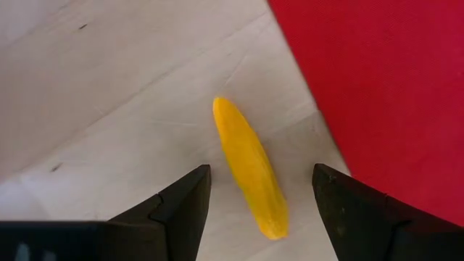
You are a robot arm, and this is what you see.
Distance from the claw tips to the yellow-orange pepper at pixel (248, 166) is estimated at 1.4 centimeters.
